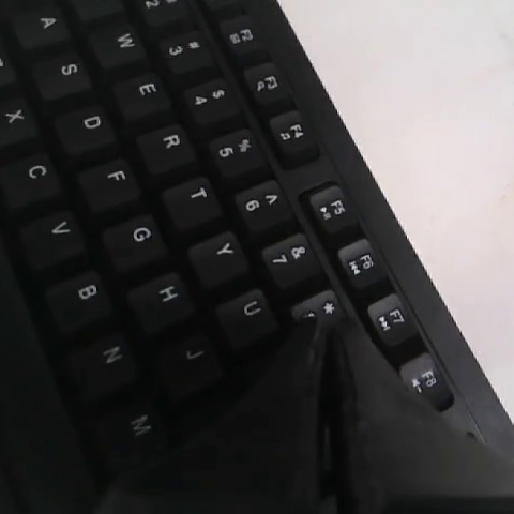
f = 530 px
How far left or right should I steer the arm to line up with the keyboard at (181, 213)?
1.6 in left.
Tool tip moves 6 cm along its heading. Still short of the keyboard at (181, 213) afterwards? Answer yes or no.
No.
